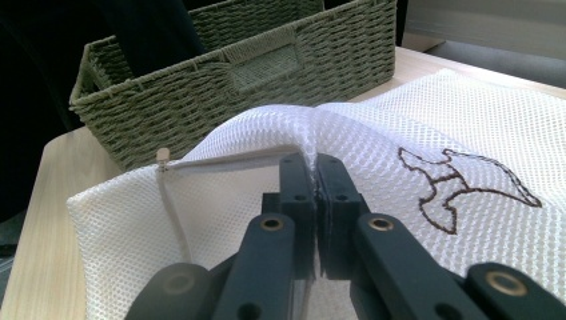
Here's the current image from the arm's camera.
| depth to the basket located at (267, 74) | 33.1 cm |
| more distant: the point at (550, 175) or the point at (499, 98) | the point at (499, 98) |
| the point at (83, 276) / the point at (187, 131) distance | 16.7 cm |
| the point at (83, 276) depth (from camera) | 25.7 cm |
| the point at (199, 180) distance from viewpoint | 17.8 cm |
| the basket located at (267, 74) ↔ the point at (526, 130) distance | 26.3 cm |
